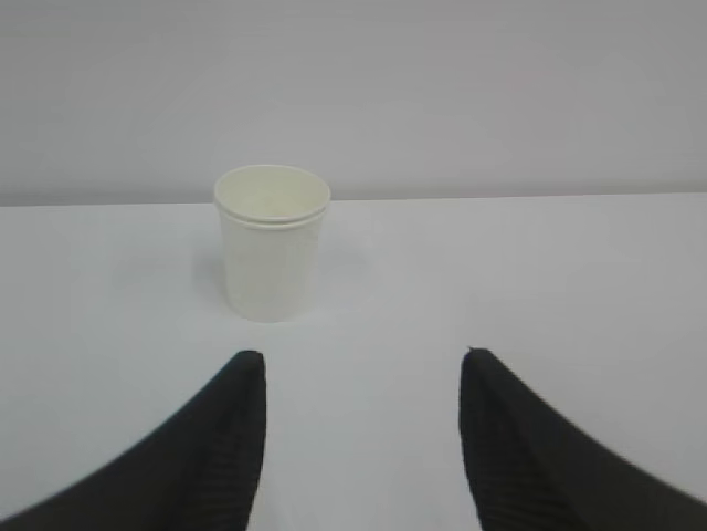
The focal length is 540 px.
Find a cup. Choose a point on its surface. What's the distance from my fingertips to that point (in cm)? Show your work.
Where the fingertips would meet: at (363, 390), depth ~ 12.0 cm
Cup: at (272, 242), depth ~ 31.6 cm
Ahead = object depth - fingertip depth = 31.6 - 12.0 = 19.6 cm
Right of the fingertips ~ -5.0 cm
Down from the fingertips ~ -3.4 cm
Straight-line distance = sqrt(ahead**2 + right**2 + down**2) = sqrt(19.6**2 + (-5.0)**2 + (-3.4)**2) = 20.5 cm
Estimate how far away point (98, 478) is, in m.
0.073
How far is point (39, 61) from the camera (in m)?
0.418
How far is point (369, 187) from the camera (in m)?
0.553
